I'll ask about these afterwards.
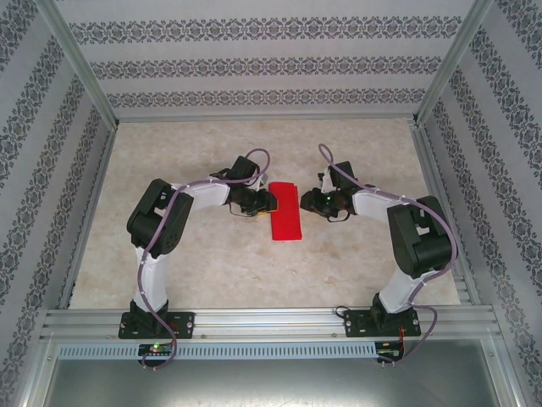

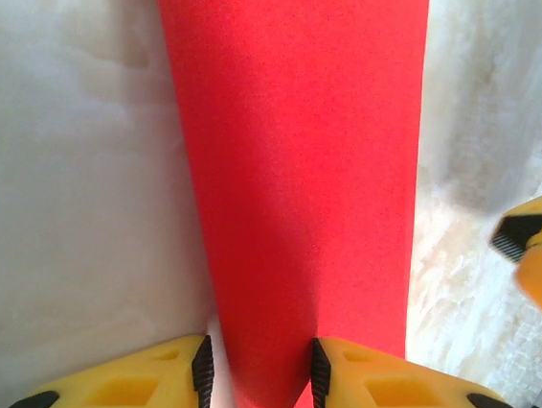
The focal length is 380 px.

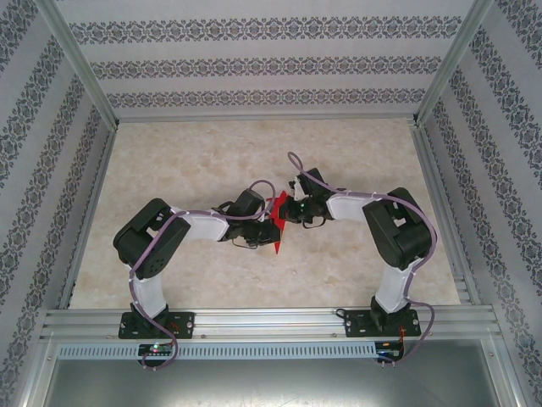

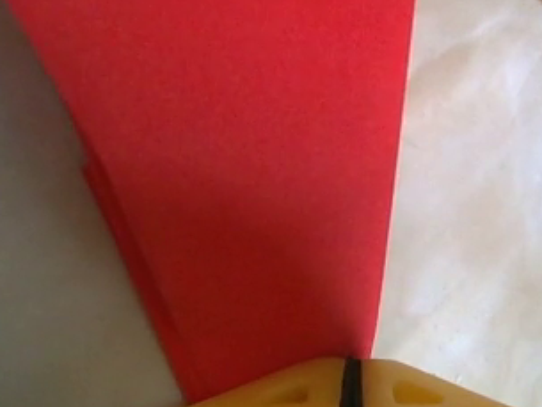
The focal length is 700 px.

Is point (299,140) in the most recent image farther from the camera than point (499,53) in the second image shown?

No

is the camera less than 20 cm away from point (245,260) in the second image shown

Yes

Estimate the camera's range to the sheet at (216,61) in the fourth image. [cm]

About 6.9 cm

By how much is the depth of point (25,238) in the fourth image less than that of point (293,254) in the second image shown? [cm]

3.1 cm

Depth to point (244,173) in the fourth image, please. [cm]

About 7.5 cm

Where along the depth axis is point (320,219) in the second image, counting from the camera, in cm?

About 10.3 cm

